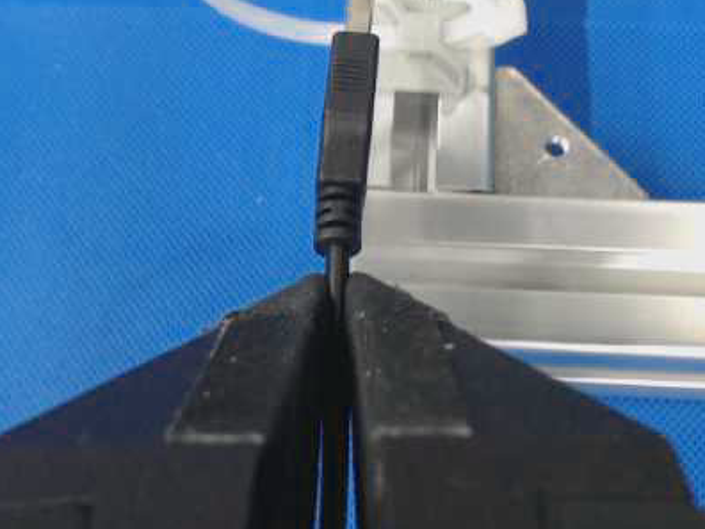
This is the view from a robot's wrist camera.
| depth order point (684, 291) vs point (590, 40) - farther | point (590, 40) |
| viewer distance to point (360, 305) | 133 mm |
| range to point (429, 380) | 99 mm |
